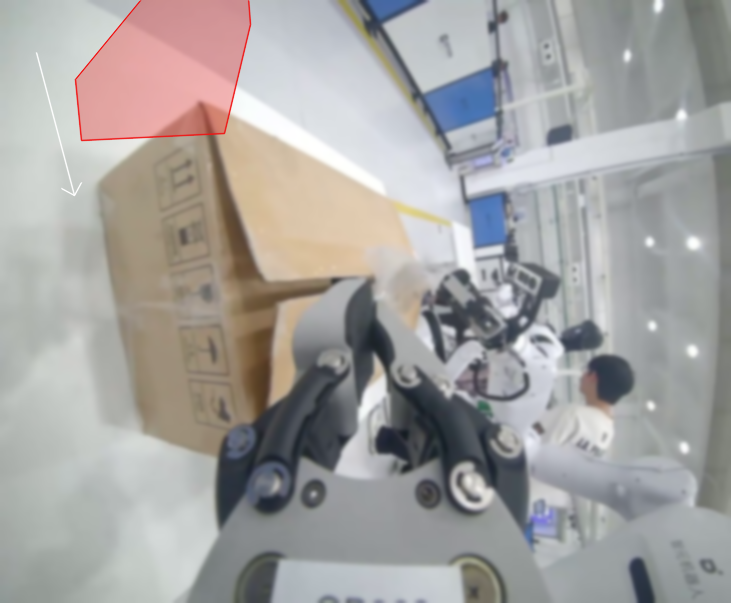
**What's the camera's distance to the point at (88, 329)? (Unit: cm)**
About 21.8 cm from the camera.

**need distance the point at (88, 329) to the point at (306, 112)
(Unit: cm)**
It's about 163.7 cm.

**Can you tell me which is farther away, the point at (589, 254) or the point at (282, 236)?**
The point at (589, 254) is farther.

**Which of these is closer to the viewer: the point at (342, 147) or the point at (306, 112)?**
Closer: the point at (306, 112)

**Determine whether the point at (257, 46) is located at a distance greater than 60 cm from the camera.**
Yes

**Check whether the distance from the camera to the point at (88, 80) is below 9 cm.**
No

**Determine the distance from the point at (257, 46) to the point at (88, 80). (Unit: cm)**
Somewhere around 137.8 cm.

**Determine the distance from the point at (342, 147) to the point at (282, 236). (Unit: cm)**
Estimated: 188.1 cm.

